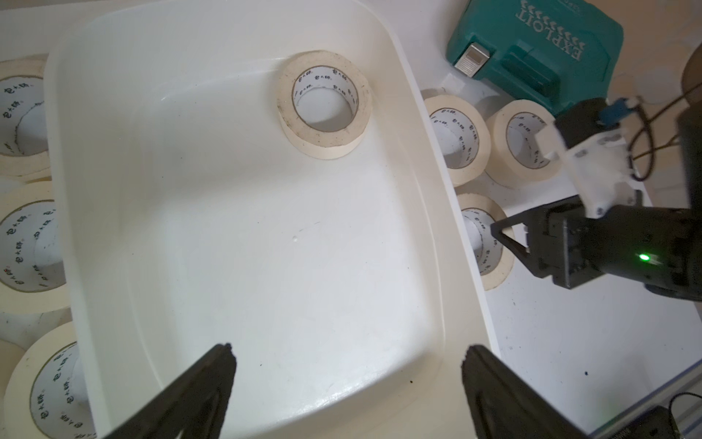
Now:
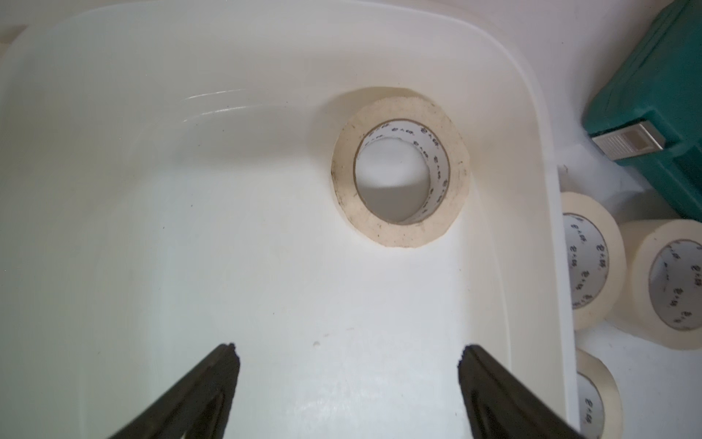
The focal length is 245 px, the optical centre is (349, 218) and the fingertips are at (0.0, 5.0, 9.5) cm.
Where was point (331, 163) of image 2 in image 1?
[276, 101]
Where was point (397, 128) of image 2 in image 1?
[318, 76]
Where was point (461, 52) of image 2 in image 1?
[341, 14]
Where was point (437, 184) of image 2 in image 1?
[354, 107]
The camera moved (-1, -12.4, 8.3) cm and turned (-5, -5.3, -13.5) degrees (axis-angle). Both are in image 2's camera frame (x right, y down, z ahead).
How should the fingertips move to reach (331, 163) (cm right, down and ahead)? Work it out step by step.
Match in image 1: (276, 101)
Lens distortion: small, but non-square pixels can throw off triangulation
Estimated depth ≈ 19.3 cm
Right of the camera ≈ -1.5 cm
Down from the camera ≈ -4.0 cm
Offset = (right, down, depth) - fingertips = (-1.5, -4.0, 19.3) - (0.0, 5.0, 9.5) = (-1.5, -9.0, 9.8) cm
Is that point where the fingertips would close? no
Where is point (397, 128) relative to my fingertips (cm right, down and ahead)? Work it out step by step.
Match in image 1: (318, 76)
Lens distortion: small, but non-square pixels can throw off triangulation
Estimated depth ≈ 21.3 cm
Right of the camera ≈ 4.2 cm
Down from the camera ≈ -7.3 cm
Offset = (right, down, depth) - fingertips = (4.2, -7.3, 21.3) - (0.0, 5.0, 9.5) = (4.2, -12.3, 11.8) cm
Is that point where the fingertips would close? no
